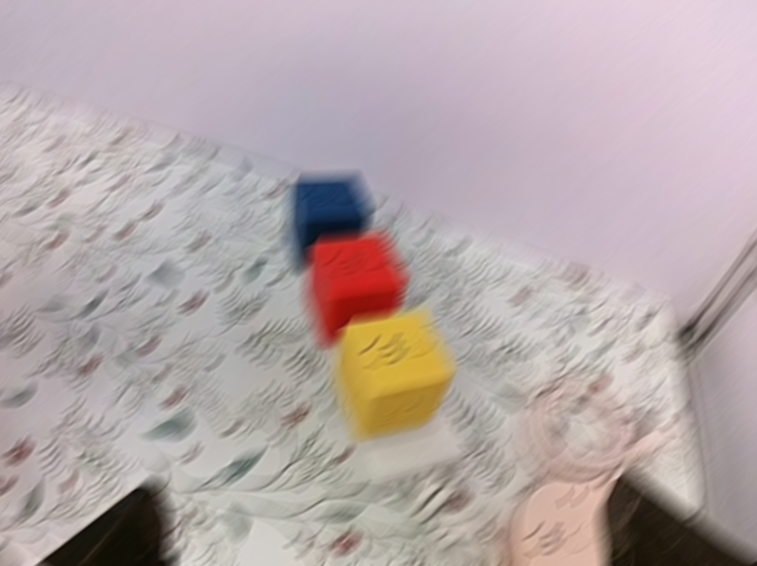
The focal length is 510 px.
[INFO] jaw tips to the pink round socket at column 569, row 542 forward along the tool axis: 0.124 m
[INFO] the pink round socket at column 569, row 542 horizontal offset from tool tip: 0.132 m to the right
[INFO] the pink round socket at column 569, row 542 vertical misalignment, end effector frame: 0.222 m down
